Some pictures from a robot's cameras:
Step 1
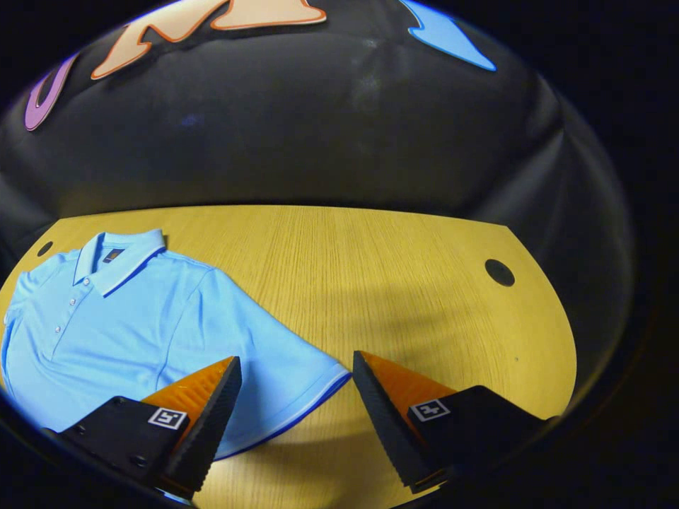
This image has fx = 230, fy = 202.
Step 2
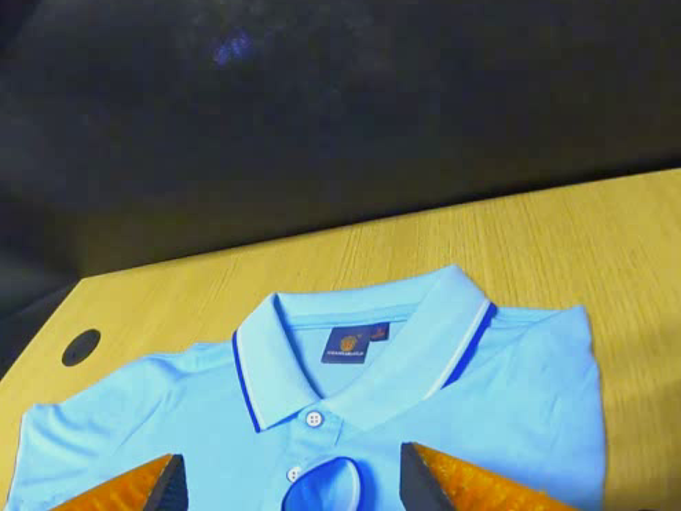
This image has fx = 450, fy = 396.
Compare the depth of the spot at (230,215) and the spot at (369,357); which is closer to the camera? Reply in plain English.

The spot at (369,357), it seems.

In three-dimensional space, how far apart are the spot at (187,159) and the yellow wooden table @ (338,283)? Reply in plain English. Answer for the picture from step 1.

Roughly 0.288 m in a straight line.

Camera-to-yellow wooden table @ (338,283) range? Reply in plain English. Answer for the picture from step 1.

It's about 0.219 m away.

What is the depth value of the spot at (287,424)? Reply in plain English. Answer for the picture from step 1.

About 0.110 m.

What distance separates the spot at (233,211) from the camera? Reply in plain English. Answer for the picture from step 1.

Estimated at 0.296 m.

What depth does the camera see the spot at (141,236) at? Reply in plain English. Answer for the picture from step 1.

Roughly 0.223 m.

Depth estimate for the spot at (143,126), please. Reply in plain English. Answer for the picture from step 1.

It's roughly 0.181 m from the lens.

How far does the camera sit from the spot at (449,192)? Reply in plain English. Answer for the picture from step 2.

I'd estimate 0.334 m.

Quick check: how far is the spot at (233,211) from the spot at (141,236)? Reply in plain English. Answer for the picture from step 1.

That's roughly 0.145 m.

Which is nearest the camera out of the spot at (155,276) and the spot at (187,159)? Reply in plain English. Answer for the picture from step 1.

The spot at (155,276) is closest.

